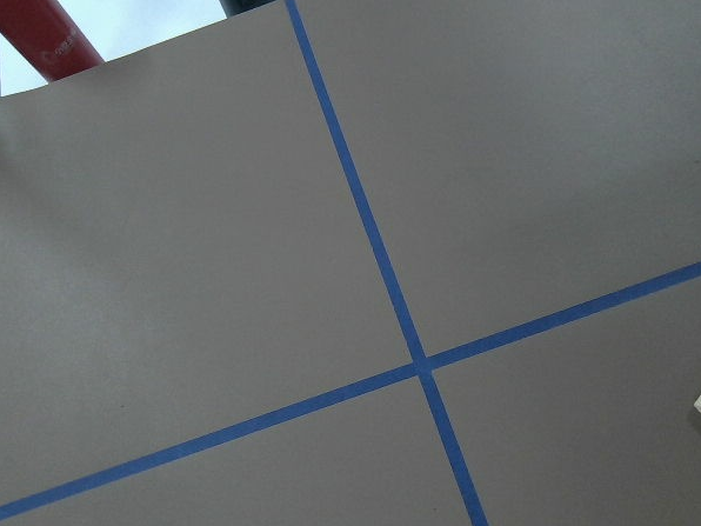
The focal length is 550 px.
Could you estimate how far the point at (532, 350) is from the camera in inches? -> Around 15.5 in.
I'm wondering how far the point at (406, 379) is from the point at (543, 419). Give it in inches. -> Somewhere around 3.9 in.
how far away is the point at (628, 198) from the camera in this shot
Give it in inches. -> Roughly 16.7 in.
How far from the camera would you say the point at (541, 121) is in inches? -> About 18.2 in.
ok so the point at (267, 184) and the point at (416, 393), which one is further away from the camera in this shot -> My answer is the point at (267, 184).
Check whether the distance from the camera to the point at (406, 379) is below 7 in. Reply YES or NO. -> NO
